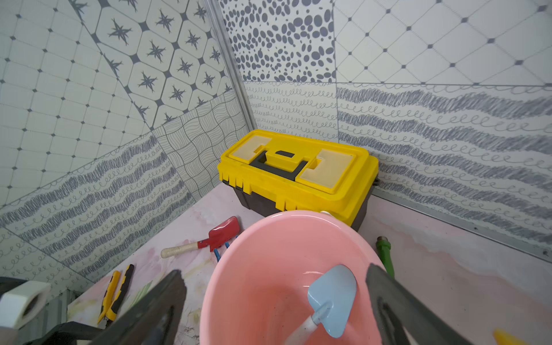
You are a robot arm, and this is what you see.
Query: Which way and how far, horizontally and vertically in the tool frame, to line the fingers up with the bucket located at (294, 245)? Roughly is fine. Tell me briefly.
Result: You'd move 3 cm to the right and 16 cm down.
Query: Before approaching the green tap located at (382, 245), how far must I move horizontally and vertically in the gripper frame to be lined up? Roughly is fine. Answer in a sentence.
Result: Move the gripper 22 cm to the right and 22 cm down.
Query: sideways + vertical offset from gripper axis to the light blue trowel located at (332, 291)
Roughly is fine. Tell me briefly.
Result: Move 9 cm to the right and 19 cm down.
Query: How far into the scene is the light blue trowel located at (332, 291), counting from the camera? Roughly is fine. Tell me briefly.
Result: Roughly 28 cm from the viewpoint.
